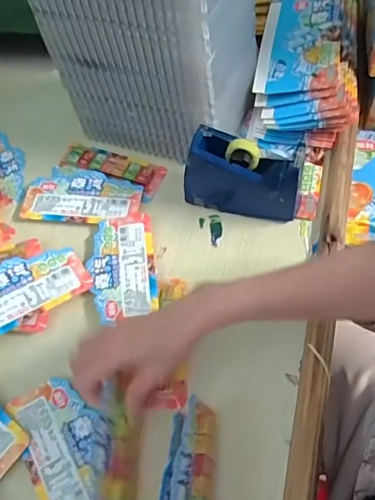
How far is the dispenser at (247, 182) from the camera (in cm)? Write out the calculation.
Endpoints: (186, 162), (298, 190)
Real span ≈ 13.4 cm
Span in the image = √((298 − 186)² + (190 − 162)²) = 115 px
Focal length ≈ 460 px
Depth = focal length × real span / span in the image = 460 × 13.4 / 115 = 53.6 cm
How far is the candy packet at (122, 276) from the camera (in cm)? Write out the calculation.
Endpoints: (113, 219), (113, 323)
Real span ≈ 11.9 cm
Span in the image = 323 − 219 = 104 px
Depth = focal length × real span / span in the image = 460 × 11.9 / 104 = 52.6 cm
